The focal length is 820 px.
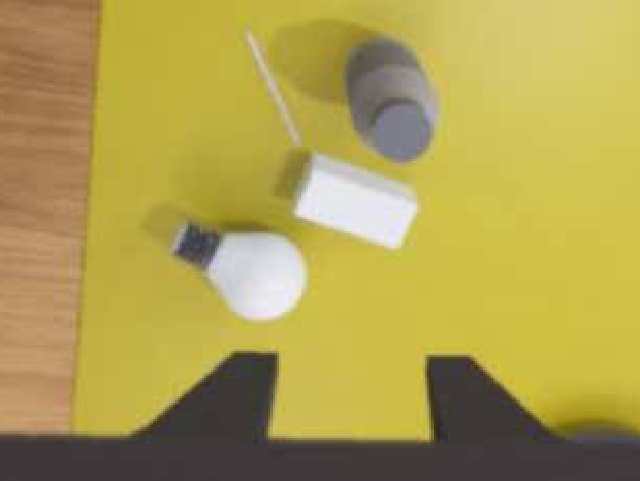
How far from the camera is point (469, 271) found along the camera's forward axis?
1.789ft

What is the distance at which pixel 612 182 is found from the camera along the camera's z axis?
1.698ft

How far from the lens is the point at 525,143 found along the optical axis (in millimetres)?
503

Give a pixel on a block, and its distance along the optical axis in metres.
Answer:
(354,201), 0.486 metres

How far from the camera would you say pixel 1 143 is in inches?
47.18

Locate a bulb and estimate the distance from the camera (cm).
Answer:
[244, 267], 48.8 cm

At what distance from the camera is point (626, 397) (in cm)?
59.8

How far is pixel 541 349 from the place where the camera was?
576 millimetres

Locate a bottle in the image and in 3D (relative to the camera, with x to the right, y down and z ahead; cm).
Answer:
(391, 100), at (3.5, -6.9, 39.2)

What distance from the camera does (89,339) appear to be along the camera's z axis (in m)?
0.561

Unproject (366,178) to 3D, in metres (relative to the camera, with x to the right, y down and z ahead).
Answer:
(0.029, -0.038, 0.496)

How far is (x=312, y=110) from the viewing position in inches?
19.30
